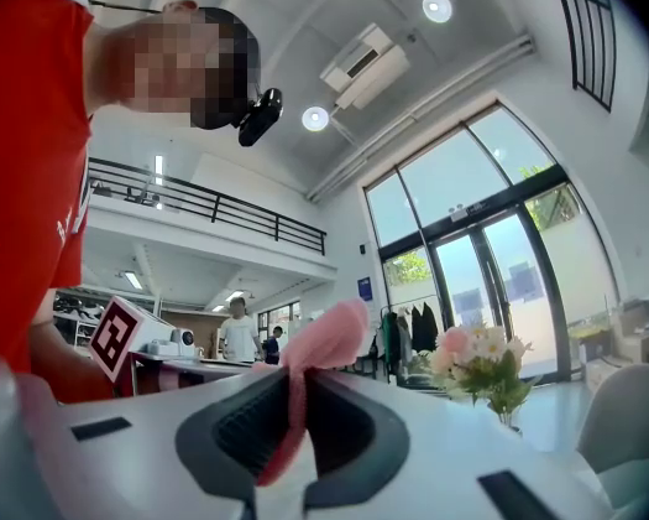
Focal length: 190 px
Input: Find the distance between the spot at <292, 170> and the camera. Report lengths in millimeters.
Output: Approximately 4856 millimeters.
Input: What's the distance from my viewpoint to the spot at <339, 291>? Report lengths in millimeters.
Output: Approximately 3940 millimeters.
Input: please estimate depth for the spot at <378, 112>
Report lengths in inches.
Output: Approximately 148.1 inches.
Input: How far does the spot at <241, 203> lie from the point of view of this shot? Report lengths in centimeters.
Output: Approximately 331.8 centimeters.
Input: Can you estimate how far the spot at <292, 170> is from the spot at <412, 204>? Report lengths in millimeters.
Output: Approximately 3236 millimeters.
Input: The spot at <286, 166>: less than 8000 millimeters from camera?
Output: Yep.
